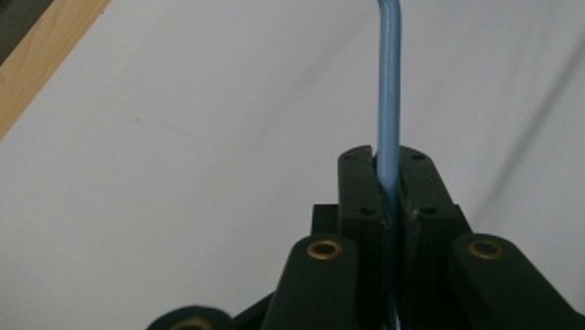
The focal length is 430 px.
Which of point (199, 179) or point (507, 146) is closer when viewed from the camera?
point (507, 146)

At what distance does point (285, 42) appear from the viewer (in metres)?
0.260

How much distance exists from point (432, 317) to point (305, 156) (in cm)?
15.7

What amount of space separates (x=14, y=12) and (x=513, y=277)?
66.80 inches

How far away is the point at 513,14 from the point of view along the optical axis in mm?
211

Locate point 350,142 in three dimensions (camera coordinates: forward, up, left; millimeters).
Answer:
(224, 12, -31)

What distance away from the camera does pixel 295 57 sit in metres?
0.253

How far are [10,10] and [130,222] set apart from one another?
4.911 feet

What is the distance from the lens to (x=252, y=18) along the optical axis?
275 mm

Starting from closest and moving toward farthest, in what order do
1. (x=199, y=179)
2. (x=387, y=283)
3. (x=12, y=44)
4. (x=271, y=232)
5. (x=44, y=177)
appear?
(x=387, y=283) → (x=271, y=232) → (x=199, y=179) → (x=44, y=177) → (x=12, y=44)

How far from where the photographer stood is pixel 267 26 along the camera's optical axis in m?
0.269

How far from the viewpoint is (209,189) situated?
24.7cm

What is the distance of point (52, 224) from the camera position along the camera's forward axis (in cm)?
28.2

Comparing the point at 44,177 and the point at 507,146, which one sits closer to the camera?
the point at 507,146

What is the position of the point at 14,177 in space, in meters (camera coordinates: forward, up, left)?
(0.308, -0.008, 0.188)

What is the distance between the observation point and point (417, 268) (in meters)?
0.077

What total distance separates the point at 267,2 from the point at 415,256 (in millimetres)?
236
